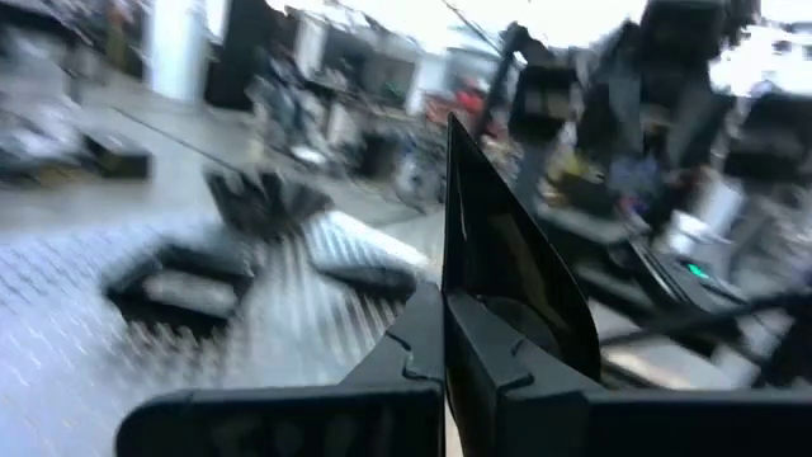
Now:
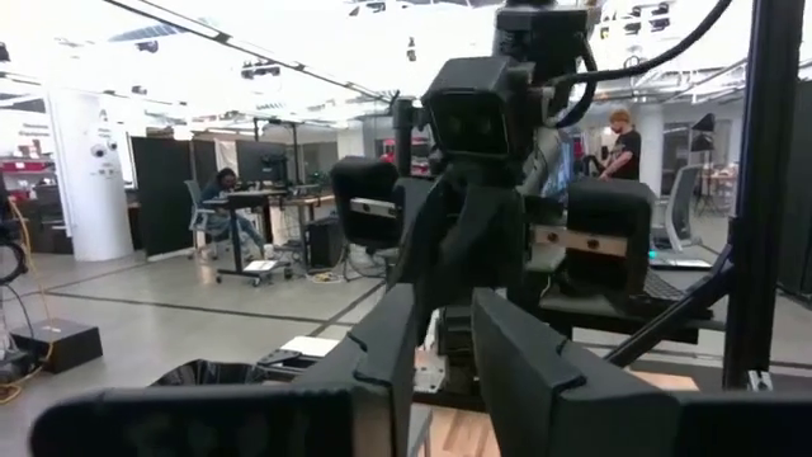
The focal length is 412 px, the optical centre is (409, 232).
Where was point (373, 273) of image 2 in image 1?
[413, 203]
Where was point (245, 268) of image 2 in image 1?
[294, 152]
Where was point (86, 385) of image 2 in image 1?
[130, 200]
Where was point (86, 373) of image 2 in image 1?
[135, 191]
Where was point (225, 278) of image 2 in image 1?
[272, 154]
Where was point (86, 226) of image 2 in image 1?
[163, 61]
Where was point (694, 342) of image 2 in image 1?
[711, 362]
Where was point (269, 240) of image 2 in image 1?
[325, 136]
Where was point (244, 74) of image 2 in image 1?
out of view
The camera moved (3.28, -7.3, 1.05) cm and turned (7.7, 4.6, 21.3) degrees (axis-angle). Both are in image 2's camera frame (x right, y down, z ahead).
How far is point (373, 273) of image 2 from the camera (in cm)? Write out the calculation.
Same point in image 1: (413, 203)
Lens distortion: small
With the camera's turn undone = (413, 203) rotated by (-7.7, -4.6, -21.3) degrees = (380, 264)
Parallax in y = 264 - 273 = -9 px, too small to triangulate
Depth by eye ≈ 423.4 cm
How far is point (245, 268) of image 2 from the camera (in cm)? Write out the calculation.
Same point in image 1: (294, 152)
Lens distortion: small
With the camera's turn undone = (294, 152) rotated by (-7.7, -4.6, -21.3) degrees = (248, 260)
Parallax in y = 260 - 268 = -8 px, too small to triangulate
Depth by eye ≈ 417.7 cm
